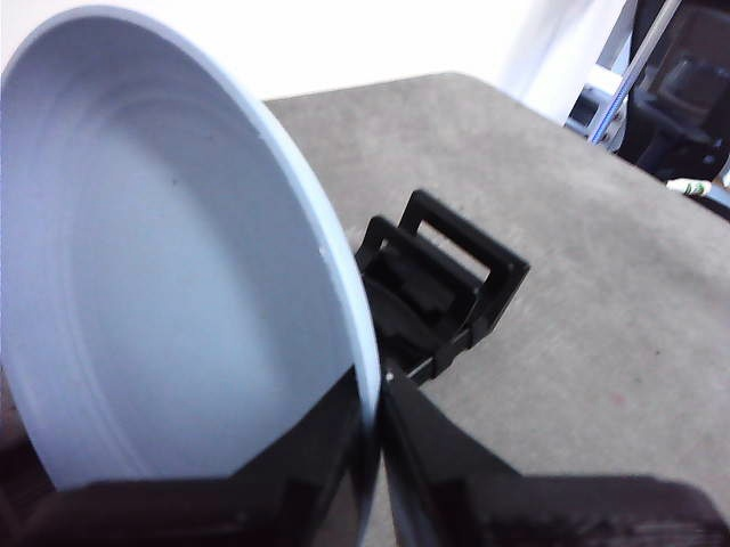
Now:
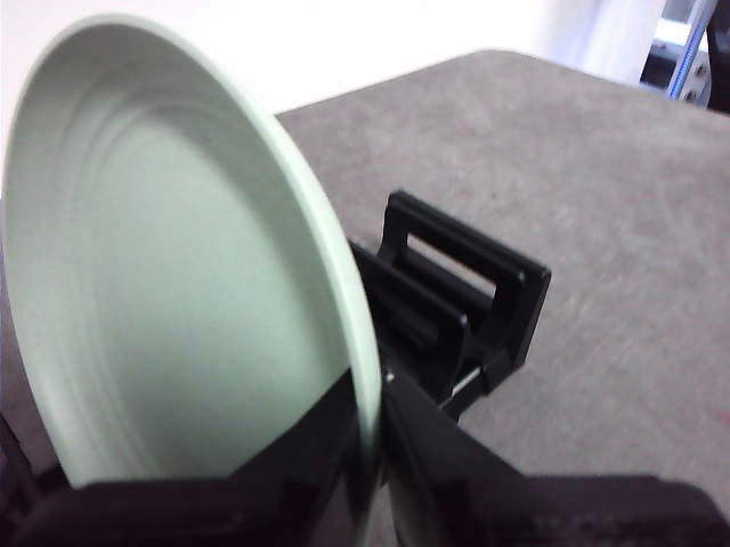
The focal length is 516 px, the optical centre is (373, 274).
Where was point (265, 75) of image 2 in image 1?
[271, 63]
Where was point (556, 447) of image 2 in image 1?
[504, 405]
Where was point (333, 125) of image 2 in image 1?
[326, 119]
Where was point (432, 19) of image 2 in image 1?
[417, 37]
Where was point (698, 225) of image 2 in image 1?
[610, 256]
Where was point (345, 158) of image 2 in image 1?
[338, 153]
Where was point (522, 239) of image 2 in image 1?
hidden
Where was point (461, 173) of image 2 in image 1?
[435, 184]
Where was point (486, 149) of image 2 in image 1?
[455, 166]
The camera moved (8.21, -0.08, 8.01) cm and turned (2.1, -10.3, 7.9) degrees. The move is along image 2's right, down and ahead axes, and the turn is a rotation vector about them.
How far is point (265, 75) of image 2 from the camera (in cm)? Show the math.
Same point in image 1: (271, 63)
Lens distortion: small
With the camera's turn undone = (271, 63) rotated by (-2.1, 10.3, -7.9) degrees = (340, 98)
Parallax in x = 340 - 265 = 75 px
Pixels from centre = 340 - 373 = -33 px
Depth = (focal length * move right - pixels from centre * move ahead) / parallax = (516 * 8.21 - (-33) * 8.01) / 75 = (4236.36 - (-264.33)) / 75 = 4500.69 / 75 = 60.0 cm
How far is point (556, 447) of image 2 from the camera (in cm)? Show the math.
Same point in image 1: (504, 405)
Lens distortion: small
With the camera's turn undone = (504, 405) rotated by (-2.1, 10.3, -7.9) degrees = (630, 408)
Parallax in x = 630 - 556 = 74 px
Pixels from centre = 630 - 373 = 257 px
Depth = (focal length * move right - pixels from centre * move ahead) / parallax = (516 * 8.21 - 257 * 8.01) / 74 = (4236.36 - 2058.57) / 74 = 2177.79 / 74 = 29.4 cm
